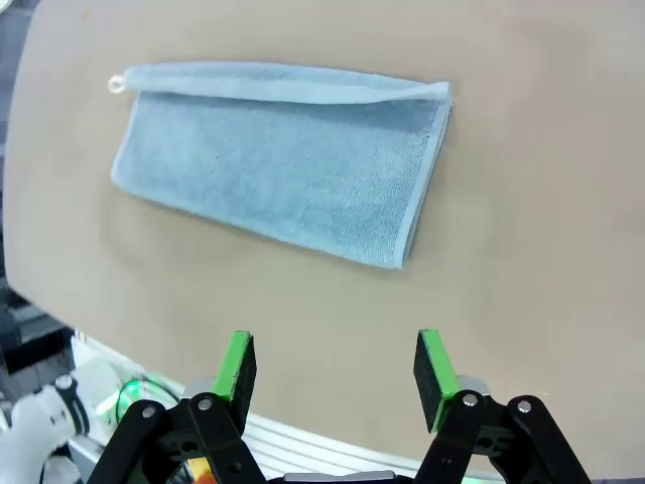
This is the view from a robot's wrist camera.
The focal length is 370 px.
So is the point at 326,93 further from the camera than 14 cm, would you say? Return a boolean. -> true
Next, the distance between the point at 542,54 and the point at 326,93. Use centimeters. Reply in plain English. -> Straight-line distance, the point at 542,54 to the point at 326,93: 19.2 cm.
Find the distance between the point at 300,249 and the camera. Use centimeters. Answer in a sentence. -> From the lens, the point at 300,249 is about 33.0 cm away.
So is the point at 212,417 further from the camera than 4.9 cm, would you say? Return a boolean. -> true
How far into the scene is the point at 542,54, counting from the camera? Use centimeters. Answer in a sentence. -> The point at 542,54 appears at a camera distance of 23.7 cm.
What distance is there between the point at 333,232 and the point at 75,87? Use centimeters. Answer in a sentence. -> The point at 75,87 lies at a distance from the point at 333,232 of about 44.1 cm.
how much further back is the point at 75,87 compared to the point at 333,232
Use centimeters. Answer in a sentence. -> The depth gap between the point at 333,232 and the farther point at 75,87 is 9.2 cm.
